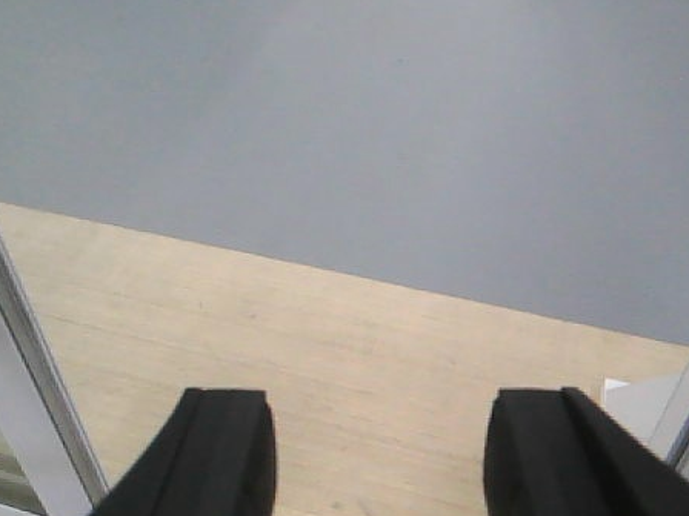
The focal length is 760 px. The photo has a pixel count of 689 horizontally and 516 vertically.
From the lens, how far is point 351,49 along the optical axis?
6.714ft

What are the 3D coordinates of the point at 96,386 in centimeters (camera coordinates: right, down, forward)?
(-39.5, 20.5, 124.8)

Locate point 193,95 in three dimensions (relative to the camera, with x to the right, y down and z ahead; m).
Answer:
(-0.368, -0.396, 1.866)

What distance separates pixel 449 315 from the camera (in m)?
1.379

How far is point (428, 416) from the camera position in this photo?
1219 millimetres

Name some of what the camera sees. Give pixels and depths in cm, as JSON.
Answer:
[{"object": "wooden floor", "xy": [377, 509], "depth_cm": 110.4}]

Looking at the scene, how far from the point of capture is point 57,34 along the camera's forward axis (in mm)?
2137

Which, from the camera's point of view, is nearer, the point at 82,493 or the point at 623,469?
the point at 623,469

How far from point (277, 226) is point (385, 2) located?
1055 millimetres

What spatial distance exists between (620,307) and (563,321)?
0.128 m

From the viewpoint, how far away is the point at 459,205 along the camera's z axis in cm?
159.8

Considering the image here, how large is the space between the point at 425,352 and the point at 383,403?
0.131m

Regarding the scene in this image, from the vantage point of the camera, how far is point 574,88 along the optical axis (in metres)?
1.948

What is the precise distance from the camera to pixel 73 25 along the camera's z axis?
86.45 inches

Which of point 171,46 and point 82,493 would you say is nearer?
point 82,493

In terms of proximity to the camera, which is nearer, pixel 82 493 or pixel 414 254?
pixel 82 493

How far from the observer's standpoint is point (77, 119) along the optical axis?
179.3cm

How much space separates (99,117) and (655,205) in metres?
1.278
